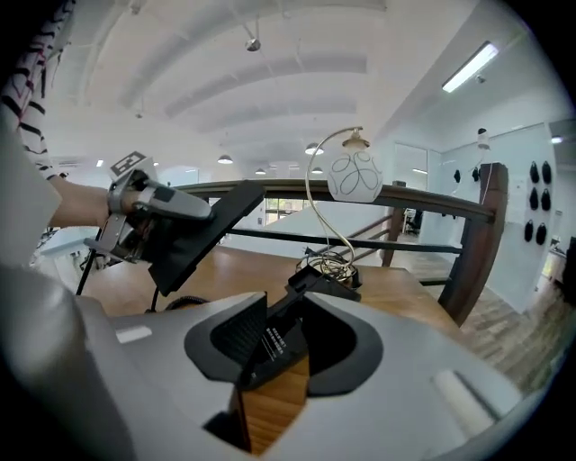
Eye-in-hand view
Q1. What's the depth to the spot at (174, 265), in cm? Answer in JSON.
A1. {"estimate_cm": 13.5}

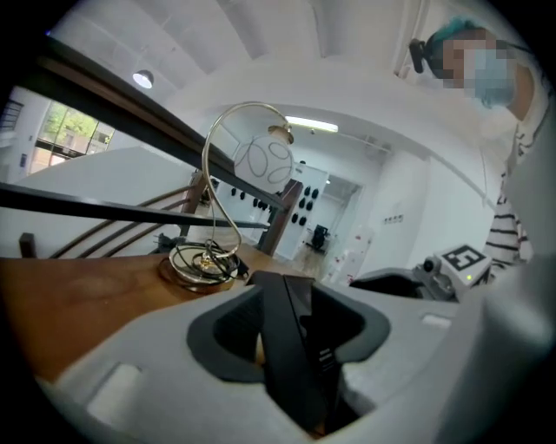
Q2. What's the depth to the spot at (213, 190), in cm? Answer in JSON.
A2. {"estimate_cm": 22.7}

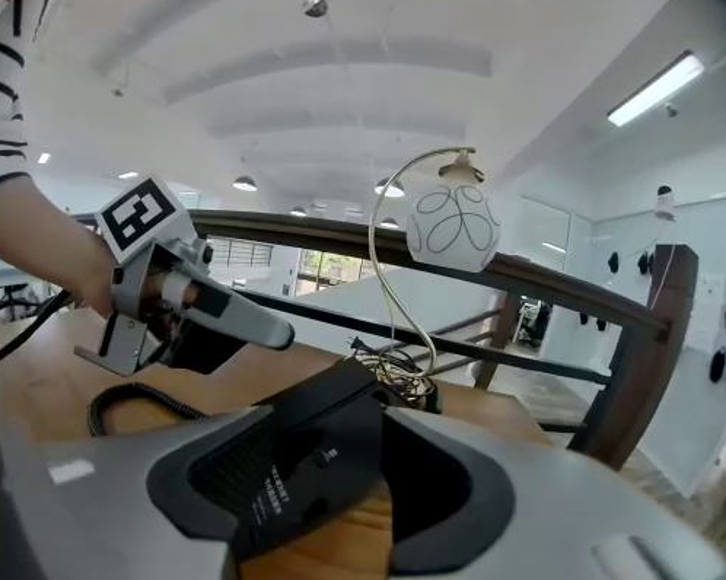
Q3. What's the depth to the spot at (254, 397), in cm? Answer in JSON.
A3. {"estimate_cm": 26.4}

